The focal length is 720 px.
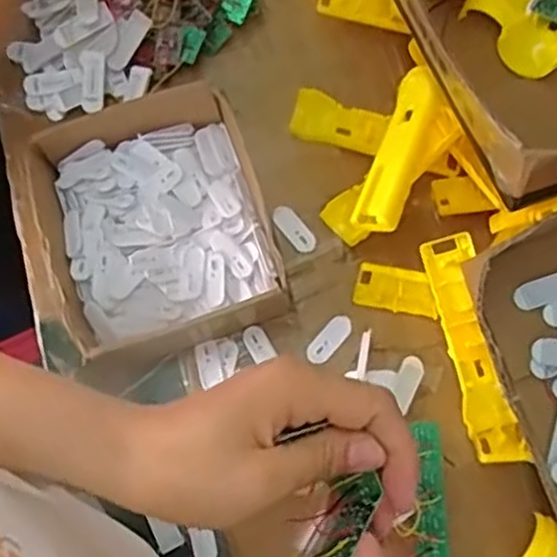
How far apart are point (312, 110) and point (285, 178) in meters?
0.070

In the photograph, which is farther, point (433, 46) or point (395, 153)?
point (395, 153)

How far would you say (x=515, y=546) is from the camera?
1.912ft

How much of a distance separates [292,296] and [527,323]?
197 millimetres

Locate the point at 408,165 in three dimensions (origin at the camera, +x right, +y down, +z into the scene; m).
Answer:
(0.110, -0.096, 0.619)

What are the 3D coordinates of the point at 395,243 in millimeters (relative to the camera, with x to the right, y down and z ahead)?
(108, -32, 670)

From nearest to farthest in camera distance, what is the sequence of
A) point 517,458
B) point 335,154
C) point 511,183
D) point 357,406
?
point 357,406
point 511,183
point 517,458
point 335,154

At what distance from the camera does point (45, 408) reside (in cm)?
31.3

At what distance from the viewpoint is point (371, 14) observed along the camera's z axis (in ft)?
2.247

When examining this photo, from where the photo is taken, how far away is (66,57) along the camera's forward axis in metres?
0.695

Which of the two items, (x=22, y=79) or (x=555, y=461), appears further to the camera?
(x=22, y=79)

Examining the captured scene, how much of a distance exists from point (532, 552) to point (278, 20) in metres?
0.539

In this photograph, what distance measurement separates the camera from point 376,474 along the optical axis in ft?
1.011

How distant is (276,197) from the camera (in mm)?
674

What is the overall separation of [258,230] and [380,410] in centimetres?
35.5

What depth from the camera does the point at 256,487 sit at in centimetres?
28.5

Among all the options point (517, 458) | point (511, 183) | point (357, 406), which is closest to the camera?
point (357, 406)

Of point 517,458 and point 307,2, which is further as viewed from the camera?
point 307,2

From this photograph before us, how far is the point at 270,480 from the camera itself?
0.937ft

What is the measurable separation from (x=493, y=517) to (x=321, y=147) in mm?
357

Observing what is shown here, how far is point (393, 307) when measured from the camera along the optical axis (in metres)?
0.644

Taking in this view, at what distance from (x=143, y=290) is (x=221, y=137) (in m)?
0.166

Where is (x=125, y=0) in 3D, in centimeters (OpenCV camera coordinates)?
(-14.5, -26.3, 69.0)
